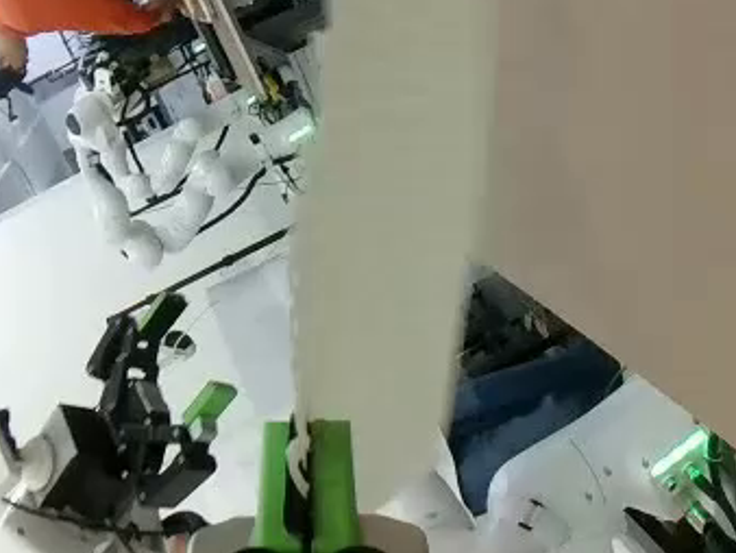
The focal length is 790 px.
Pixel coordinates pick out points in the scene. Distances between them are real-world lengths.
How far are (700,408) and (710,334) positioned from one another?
0.087 metres

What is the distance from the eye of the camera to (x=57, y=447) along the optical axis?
52.6cm

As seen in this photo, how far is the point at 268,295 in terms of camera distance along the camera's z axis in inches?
107.83

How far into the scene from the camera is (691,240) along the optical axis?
0.441 m

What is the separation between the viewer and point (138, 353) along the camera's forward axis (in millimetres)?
571

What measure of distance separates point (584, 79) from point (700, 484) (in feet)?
1.792

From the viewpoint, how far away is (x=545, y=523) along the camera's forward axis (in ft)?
2.625

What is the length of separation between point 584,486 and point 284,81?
1.762 metres

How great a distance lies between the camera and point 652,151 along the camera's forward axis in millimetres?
436

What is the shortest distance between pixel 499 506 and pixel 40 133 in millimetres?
4845

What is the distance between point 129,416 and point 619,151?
1.271ft

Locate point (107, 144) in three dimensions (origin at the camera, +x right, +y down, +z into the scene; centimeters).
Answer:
(-74.5, -37.6, 217.0)

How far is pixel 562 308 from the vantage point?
710mm

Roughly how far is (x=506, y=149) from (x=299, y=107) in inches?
68.67

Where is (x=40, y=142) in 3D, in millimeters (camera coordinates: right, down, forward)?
(-2178, -885, 4917)

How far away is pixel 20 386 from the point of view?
3811mm

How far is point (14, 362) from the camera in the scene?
3.767m

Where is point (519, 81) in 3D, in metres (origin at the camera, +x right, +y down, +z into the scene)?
(0.111, -0.140, 0.556)
